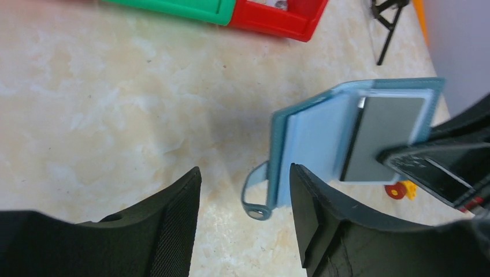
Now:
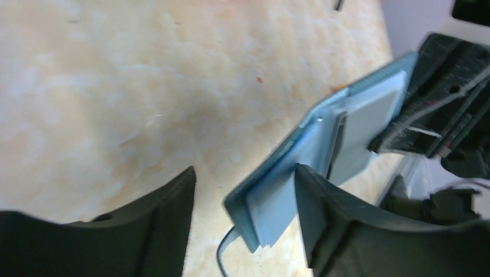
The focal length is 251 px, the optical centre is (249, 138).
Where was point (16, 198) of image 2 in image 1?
[84, 179]
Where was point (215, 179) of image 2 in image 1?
[239, 200]
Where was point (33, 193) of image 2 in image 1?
[95, 177]
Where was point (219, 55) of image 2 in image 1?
[257, 94]
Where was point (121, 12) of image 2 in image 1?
[183, 56]
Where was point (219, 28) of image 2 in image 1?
[260, 73]
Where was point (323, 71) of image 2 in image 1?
hidden
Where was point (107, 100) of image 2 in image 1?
[161, 118]
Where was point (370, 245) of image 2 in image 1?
on the gripper
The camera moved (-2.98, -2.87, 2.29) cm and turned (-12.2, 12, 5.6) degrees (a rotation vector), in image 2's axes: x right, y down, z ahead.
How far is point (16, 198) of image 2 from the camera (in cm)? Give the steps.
In image 1: (84, 179)
Lens distortion: small
With the camera's turn undone = (84, 179) rotated by (12.2, -12, -5.6) degrees = (3, 149)
Shift in y = 149 - 198 = -49 px
Pixels from centre = 149 - 138 = 11 px
Depth = (focal length × move down - pixels from centre × move ahead) / shift = (251 × (-2.87) - 11 × 2.29) / (-49) = (-720.37 - 25.19) / (-49) = -745.56 / (-49) = 15.2 cm
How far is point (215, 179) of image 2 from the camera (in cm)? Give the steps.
In image 1: (239, 200)
Lens distortion: small
With the camera's turn undone = (239, 200) rotated by (12.2, -12, -5.6) degrees = (190, 149)
Shift in y = 149 - 179 = -30 px
Pixels from centre = 149 - 138 = 11 px
Depth = (focal length × move down - pixels from centre × move ahead) / shift = (251 × (-2.87) - 11 × 2.29) / (-30) = (-720.37 - 25.19) / (-30) = -745.56 / (-30) = 24.9 cm
